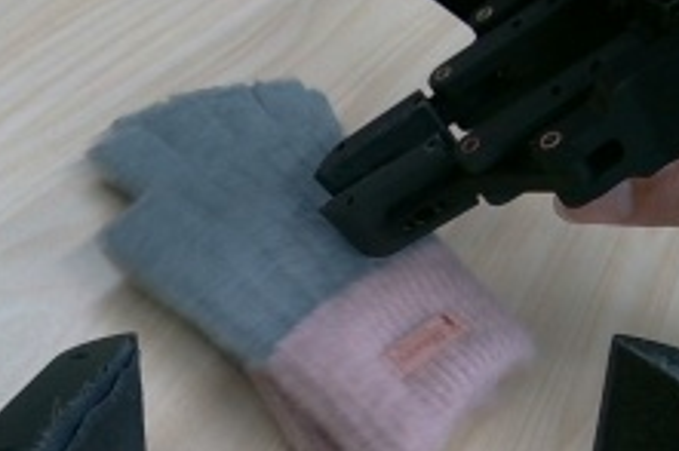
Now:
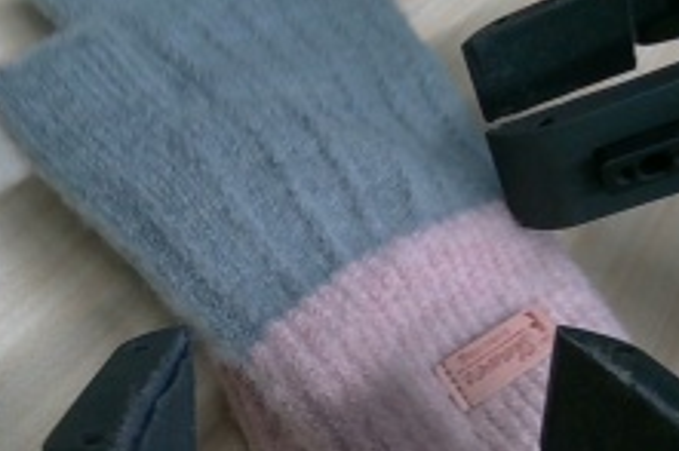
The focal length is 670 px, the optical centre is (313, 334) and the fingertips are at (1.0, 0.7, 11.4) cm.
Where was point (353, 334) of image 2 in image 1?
[326, 341]
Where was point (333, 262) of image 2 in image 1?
[312, 302]
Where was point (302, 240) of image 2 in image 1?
[291, 293]
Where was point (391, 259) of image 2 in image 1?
[347, 295]
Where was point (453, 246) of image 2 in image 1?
[388, 281]
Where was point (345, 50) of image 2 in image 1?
[307, 176]
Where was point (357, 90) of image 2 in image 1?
[318, 198]
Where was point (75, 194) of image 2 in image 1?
[155, 290]
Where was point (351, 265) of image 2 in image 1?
[323, 302]
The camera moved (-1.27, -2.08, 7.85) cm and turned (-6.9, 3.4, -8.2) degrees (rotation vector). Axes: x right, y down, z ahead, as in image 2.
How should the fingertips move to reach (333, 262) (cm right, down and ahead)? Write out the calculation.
Match in image 1: (312, 302)
Lens distortion: small
With the camera's turn undone = (312, 302) rotated by (6.9, -3.4, 8.2) degrees = (282, 218)
Parallax in x = 282 - 333 = -51 px
Pixels from centre = 282 - 313 = -31 px
Depth = (focal length * move right - pixels from centre * move ahead) / parallax = (670 * (-1.27) - (-31) * 7.85) / (-51) = (-850.9 - (-243.35)) / (-51) = -607.55 / (-51) = 11.9 cm
Right of the camera = (x - centre x) * depth / focal length = (333 - 313) * 11.9 / 670 = 0.4 cm
Down from the camera = (y - centre y) * depth / focal length = (262 - 334) * 11.9 / 670 = -1.3 cm
Offset = (right, down, depth) - fingertips = (0.4, -1.3, 11.9) - (1.0, 0.7, 11.4) = (-0.6, -2.0, 0.5) cm
Between the fingers? maybe
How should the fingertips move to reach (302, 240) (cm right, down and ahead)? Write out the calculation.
Match in image 1: (291, 293)
Lens distortion: small
With the camera's turn undone = (291, 293) rotated by (6.9, -3.4, 8.2) degrees = (263, 205)
Parallax in x = 263 - 302 = -39 px
Pixels from centre = 263 - 313 = -50 px
Depth = (focal length * move right - pixels from centre * move ahead) / parallax = (670 * (-1.27) - (-50) * 7.85) / (-39) = (-850.9 - (-392.5)) / (-39) = -458.4 / (-39) = 11.8 cm
Right of the camera = (x - centre x) * depth / focal length = (302 - 313) * 11.8 / 670 = -0.2 cm
Down from the camera = (y - centre y) * depth / focal length = (240 - 334) * 11.8 / 670 = -1.7 cm
Offset = (right, down, depth) - fingertips = (-0.2, -1.7, 11.8) - (1.0, 0.7, 11.4) = (-1.2, -2.4, 0.4) cm
Between the fingers? no
